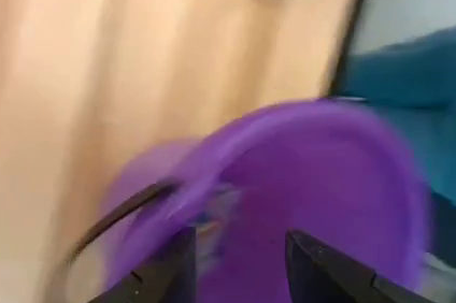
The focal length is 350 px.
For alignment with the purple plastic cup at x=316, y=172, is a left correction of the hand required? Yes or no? No.
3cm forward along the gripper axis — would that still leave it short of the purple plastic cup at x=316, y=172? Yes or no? Yes.
